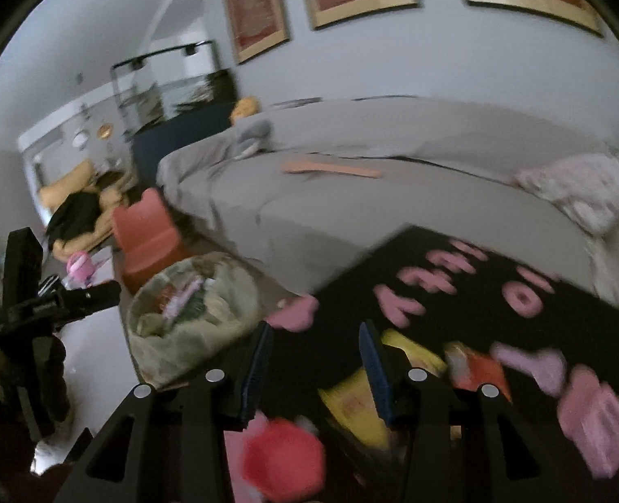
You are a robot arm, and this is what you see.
Operator: For this photo, is the surface at (357, 95) or the surface at (249, 278) closer to the camera? Use a full sentence.
Robot: Of the surface at (357, 95) and the surface at (249, 278), the one in front from the camera's view is the surface at (249, 278).
Operator: the depth at the surface at (492, 136)? Tell me briefly.
Robot: The depth of the surface at (492, 136) is 65.5 centimetres.
Operator: Estimate the camera's range to the surface at (447, 74). Use a full sentence.
Robot: From the viewpoint of this photo, the surface at (447, 74) is 80.3 centimetres away.
Operator: How far does the surface at (99, 235) lie from the point of view of this shot? Use a full sentence.
Robot: In this image, the depth of the surface at (99, 235) is roughly 136.0 centimetres.
Operator: Work out how far the surface at (277, 285) is from the camera's viewpoint. Use a full sentence.
Robot: The range from the camera to the surface at (277, 285) is 112.2 centimetres.
Operator: Estimate the camera's range to the surface at (475, 181). Tell me briefly.
Robot: The surface at (475, 181) sits 68.3 centimetres from the camera.
